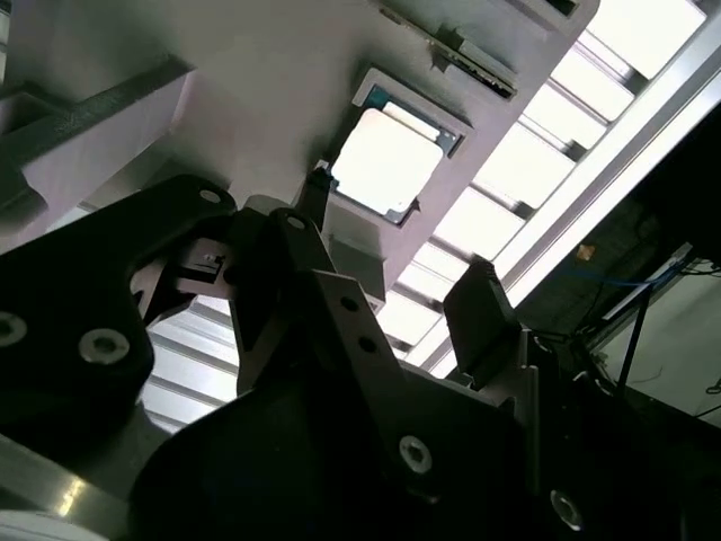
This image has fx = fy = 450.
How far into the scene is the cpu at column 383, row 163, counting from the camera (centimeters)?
21.0 cm from the camera.
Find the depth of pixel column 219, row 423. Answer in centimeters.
It's about 6.5 cm away.
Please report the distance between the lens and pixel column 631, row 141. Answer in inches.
Close to 8.8 in.
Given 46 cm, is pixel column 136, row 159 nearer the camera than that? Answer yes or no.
Yes.
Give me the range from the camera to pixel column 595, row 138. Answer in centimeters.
I'd estimate 22.5 cm.
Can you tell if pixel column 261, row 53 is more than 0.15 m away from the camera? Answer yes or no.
Yes.
